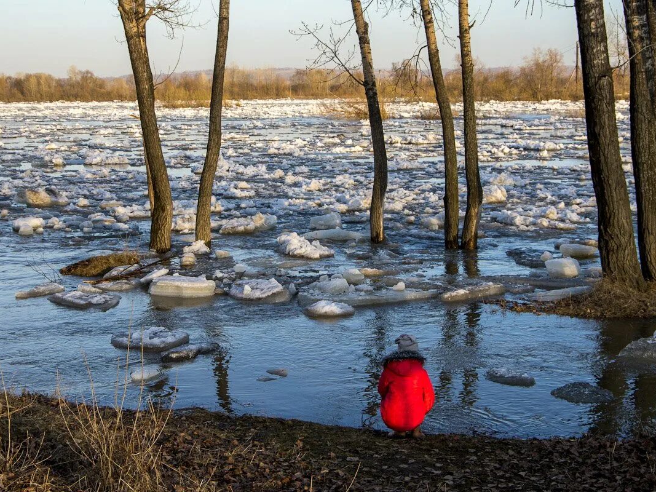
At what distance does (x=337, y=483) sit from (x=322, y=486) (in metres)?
0.09

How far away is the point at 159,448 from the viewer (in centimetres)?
413

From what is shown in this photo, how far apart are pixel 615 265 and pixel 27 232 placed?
10.2 meters

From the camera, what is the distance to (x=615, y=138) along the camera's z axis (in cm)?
807

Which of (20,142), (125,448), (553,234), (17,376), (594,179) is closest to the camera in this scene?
(125,448)

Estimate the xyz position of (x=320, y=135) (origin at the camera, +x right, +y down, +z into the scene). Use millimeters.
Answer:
(-428, -5894, 39904)

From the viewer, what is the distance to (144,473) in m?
3.63

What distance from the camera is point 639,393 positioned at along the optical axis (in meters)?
5.99

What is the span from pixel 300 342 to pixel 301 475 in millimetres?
3310

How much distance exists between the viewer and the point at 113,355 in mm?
7014

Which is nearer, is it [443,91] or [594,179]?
[594,179]

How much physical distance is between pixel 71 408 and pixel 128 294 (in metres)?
4.63

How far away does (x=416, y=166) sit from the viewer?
981 inches

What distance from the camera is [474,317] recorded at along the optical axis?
8.36 m

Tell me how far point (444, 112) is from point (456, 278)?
273 centimetres

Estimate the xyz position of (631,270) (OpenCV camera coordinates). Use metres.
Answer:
(3.37, 0.27, 8.32)

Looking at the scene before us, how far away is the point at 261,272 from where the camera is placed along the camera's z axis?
415 inches

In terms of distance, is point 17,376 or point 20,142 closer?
point 17,376

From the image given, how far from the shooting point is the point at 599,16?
7.77 metres

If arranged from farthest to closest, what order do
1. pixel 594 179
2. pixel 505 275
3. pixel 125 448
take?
1. pixel 505 275
2. pixel 594 179
3. pixel 125 448

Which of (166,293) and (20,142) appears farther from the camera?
(20,142)

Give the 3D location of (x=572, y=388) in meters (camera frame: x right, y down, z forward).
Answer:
(1.99, 1.16, 6.12)

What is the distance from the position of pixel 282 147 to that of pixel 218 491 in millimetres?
28389
